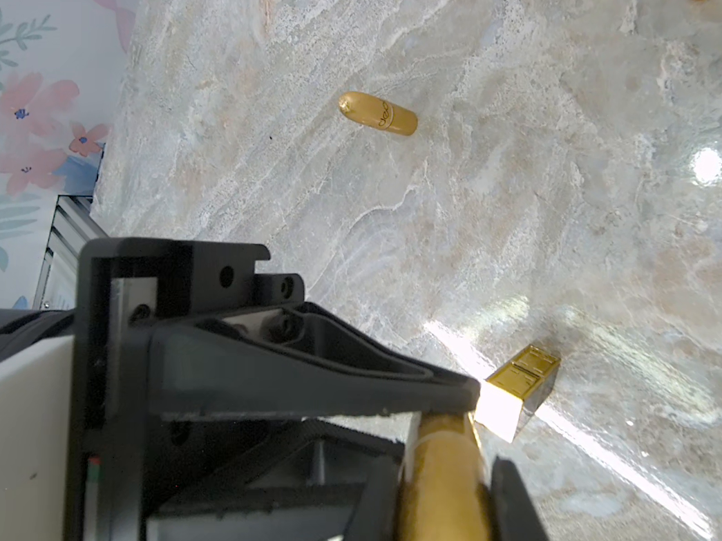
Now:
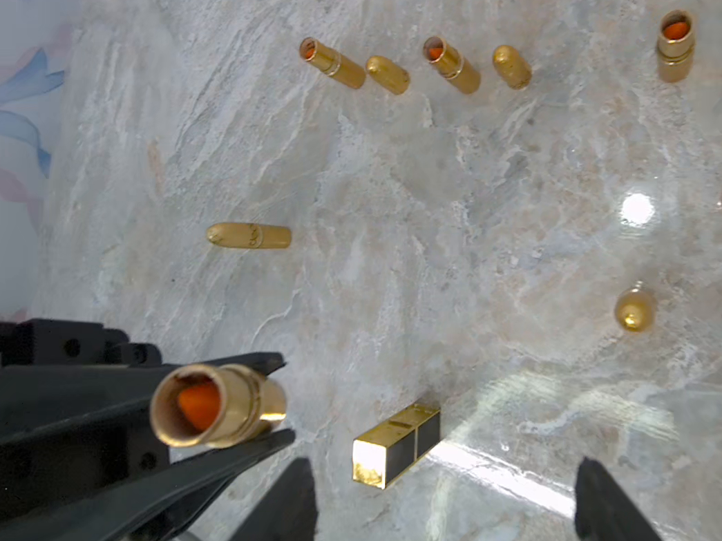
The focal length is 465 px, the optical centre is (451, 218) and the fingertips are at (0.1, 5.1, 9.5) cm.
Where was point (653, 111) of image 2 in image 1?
out of view
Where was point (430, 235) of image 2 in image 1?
[596, 167]
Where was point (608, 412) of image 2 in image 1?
out of view
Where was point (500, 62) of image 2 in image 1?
out of view
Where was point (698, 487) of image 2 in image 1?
out of view
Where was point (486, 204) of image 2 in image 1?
[683, 148]
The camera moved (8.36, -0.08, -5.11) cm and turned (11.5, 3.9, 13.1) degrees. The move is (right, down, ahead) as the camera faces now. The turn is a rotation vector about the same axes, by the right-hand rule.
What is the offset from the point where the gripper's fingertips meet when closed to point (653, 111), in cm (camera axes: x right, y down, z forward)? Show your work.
In image 1: out of view, so can't triangulate
Depth ≈ 28.9 cm
Right of the camera ≈ 12.6 cm
Down from the camera ≈ -6.2 cm
From the fingertips = (right, down, depth) - fingertips = (12.6, -6.2, 28.9) - (0.1, 5.1, 9.5) = (12.5, -11.3, 19.4) cm
Between the fingers? no
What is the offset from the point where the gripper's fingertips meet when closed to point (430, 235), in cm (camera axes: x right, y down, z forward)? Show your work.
In image 1: (596, 167)
Lens distortion: small
With the camera's turn undone = (596, 167) rotated by (-11.5, -3.9, -13.1) degrees = (557, 233)
Disparity in x = 557 - 430 = 127 px
Pixels from centre = 557 - 451 = 106 px
Depth = (focal length * move right - pixels from centre * move ahead) / disparity = (465 * 8.36 - 106 * (-5.11)) / 127 = (3887.4 - (-541.66)) / 127 = 4429.06 / 127 = 34.9 cm
Right of the camera = (x - centre x) * depth / focal length = (430 - 451) * 34.9 / 465 = -1.6 cm
Down from the camera = (y - centre y) * depth / focal length = (235 - 218) * 34.9 / 465 = 1.3 cm
From the fingertips = (right, down, depth) - fingertips = (-1.6, 1.3, 34.9) - (0.1, 5.1, 9.5) = (-1.7, -3.8, 25.4) cm
Between the fingers? no
